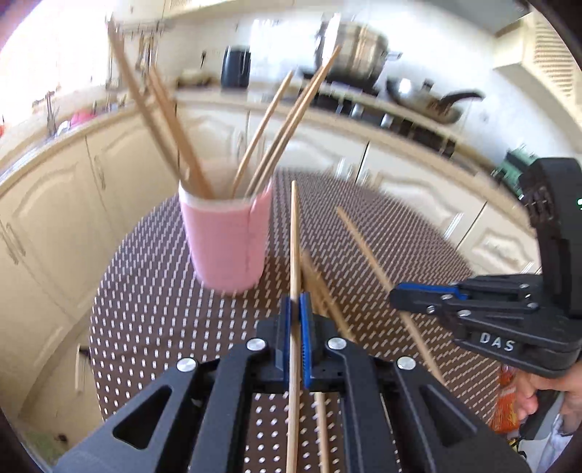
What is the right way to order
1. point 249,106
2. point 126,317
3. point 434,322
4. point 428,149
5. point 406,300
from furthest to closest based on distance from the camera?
point 249,106, point 428,149, point 434,322, point 126,317, point 406,300

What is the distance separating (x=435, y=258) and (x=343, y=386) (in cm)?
33.6

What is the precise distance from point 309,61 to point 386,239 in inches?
44.75

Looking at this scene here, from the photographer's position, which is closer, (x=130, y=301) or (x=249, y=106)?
(x=130, y=301)

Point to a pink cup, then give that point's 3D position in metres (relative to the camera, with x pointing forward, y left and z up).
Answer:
[227,242], at (0.176, 0.052, 0.001)

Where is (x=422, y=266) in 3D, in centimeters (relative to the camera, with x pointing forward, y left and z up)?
(29.6, -19.6, -3.5)

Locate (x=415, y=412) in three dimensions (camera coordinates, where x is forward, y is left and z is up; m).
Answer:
(0.042, -0.035, -0.048)

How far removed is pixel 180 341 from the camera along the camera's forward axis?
172mm

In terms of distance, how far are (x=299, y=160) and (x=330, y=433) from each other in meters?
0.695

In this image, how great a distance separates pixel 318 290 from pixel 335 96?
29.39 inches

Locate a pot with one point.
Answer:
[357,47]

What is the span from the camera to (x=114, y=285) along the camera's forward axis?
193 mm

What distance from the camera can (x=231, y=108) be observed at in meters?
0.656

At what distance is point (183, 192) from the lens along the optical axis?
0.159 metres

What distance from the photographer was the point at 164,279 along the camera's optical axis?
0.215 metres

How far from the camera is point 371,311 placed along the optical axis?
0.753 ft

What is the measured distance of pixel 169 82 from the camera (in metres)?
0.905

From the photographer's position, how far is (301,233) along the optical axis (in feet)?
0.999

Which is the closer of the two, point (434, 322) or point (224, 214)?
point (224, 214)

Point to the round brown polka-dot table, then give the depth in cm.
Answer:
[152,312], 18.5 cm

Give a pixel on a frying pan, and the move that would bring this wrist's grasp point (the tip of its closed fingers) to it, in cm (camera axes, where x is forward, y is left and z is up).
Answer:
[429, 101], offset (36.7, -42.9, 47.8)
